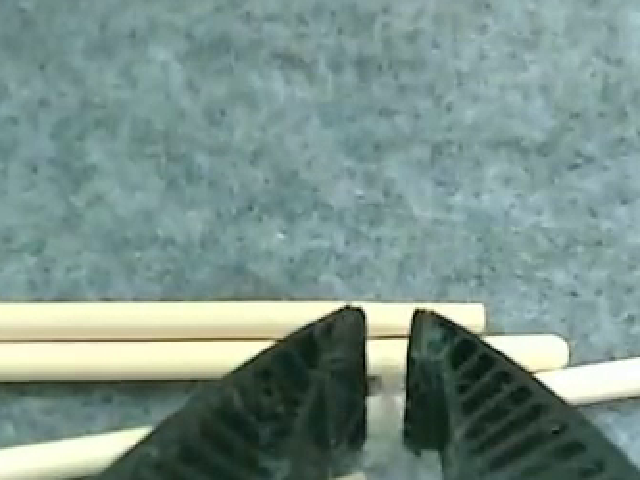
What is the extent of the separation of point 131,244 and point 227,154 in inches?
0.81

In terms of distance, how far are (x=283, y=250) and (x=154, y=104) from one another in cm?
3.2

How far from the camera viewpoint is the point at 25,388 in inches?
5.51

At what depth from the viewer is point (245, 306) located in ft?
0.450

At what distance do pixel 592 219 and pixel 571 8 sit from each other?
36 mm

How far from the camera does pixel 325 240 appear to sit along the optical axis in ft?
0.460

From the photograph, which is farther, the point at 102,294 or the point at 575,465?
the point at 102,294

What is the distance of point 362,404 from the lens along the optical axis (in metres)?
0.119

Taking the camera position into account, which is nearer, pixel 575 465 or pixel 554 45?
pixel 575 465

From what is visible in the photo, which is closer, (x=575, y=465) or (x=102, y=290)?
(x=575, y=465)

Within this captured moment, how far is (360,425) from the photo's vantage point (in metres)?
0.121

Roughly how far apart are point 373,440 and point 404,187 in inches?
1.57

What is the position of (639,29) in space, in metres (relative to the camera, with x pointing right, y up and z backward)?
(0.054, 0.036, -0.141)

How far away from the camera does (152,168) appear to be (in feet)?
0.467

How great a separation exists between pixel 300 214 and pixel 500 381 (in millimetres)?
46

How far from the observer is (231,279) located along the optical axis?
0.461ft

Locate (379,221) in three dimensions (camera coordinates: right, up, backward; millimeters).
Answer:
(10, 3, -140)

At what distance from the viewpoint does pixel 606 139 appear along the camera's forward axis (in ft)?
0.457

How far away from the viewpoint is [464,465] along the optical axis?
3.79 inches

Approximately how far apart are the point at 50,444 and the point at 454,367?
62 mm

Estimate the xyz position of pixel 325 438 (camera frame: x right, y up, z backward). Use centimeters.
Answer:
(0.1, -2.5, -11.1)
